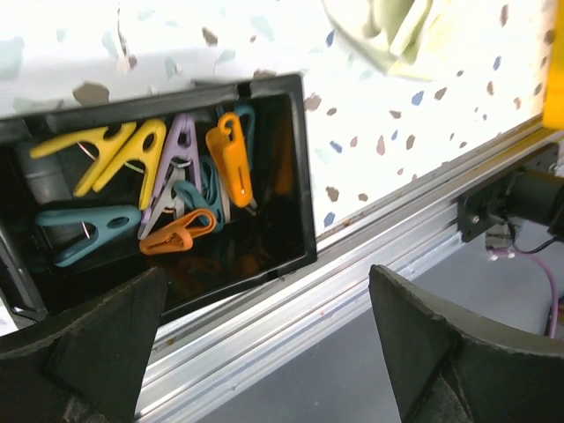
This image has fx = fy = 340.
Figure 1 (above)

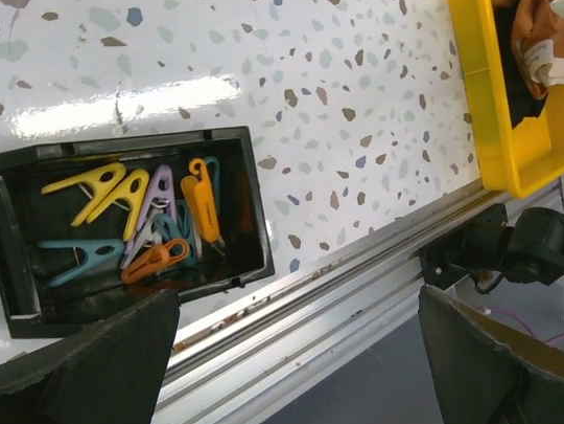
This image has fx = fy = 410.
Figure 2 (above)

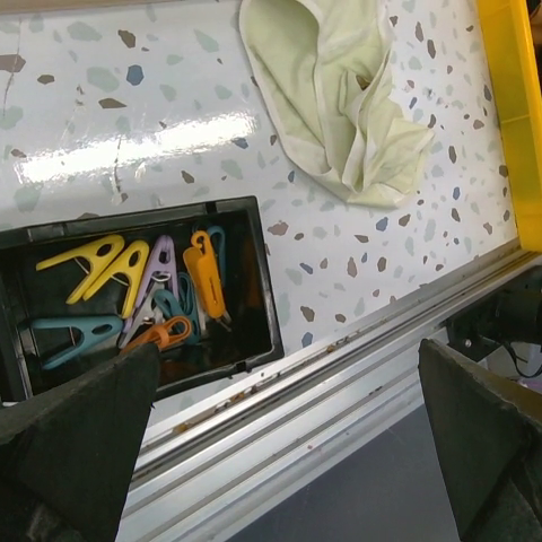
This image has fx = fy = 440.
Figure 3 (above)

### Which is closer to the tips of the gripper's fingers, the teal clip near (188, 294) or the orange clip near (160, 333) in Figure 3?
The orange clip.

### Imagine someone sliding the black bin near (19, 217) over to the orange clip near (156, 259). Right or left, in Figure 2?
Right.

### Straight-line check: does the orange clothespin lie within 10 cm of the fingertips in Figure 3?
No.

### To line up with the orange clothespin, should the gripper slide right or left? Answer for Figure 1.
Left.

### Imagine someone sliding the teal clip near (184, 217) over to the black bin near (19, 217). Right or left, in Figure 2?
Left.

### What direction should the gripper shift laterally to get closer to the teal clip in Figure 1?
Left.

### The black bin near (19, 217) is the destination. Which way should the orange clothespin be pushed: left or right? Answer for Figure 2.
Left.

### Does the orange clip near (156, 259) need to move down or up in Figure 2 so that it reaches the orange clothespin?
Up.

